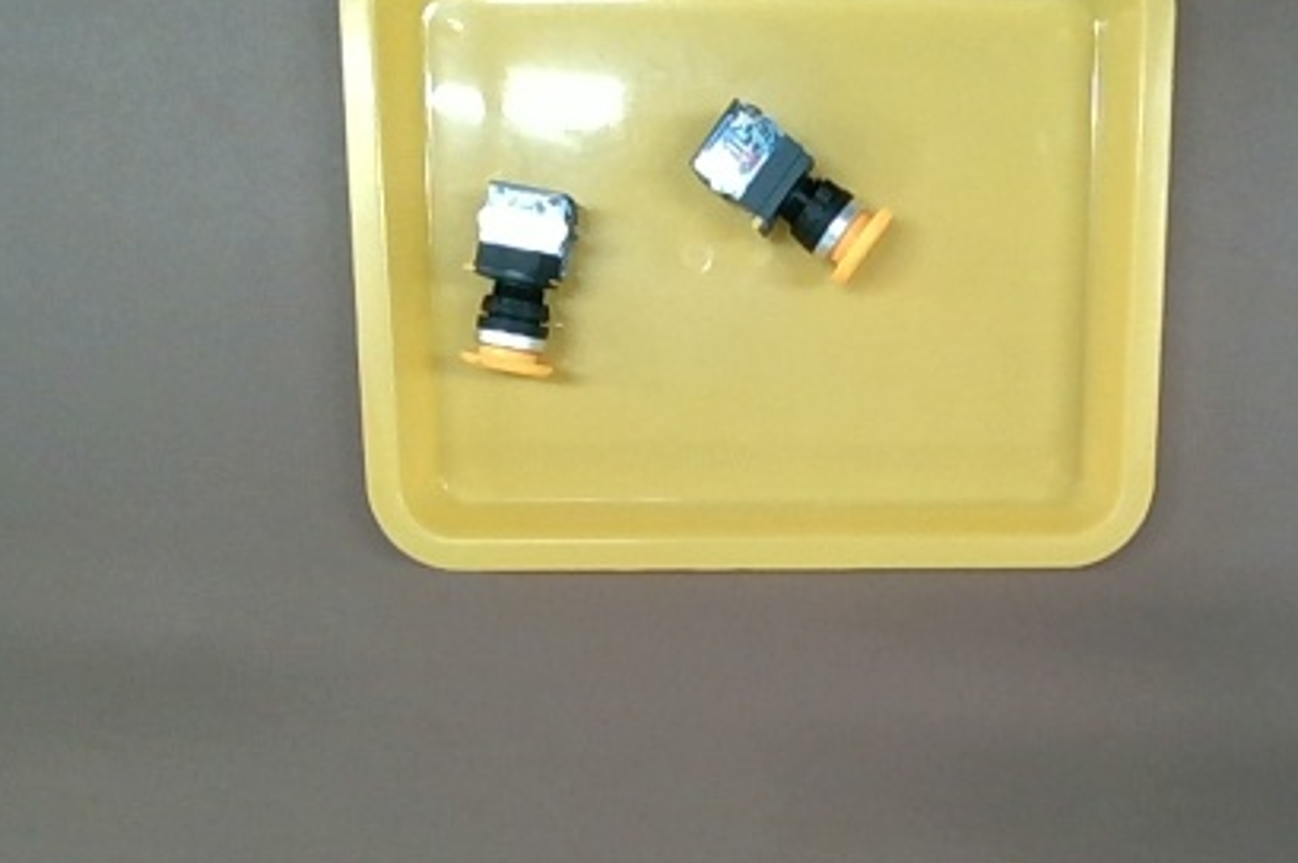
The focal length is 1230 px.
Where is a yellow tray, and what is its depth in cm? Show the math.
Location: (947, 410)
Edges: (353, 241), (1163, 241)
Size in pixels = 1163 − 353 = 810 px
Physical size ≈ 33.6 cm
Depth = focal length × physical size / size in pixels = 1230 × 33.6 / 810 = 51.0 cm
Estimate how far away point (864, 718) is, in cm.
56.5
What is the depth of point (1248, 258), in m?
0.54
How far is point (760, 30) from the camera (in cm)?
51.7
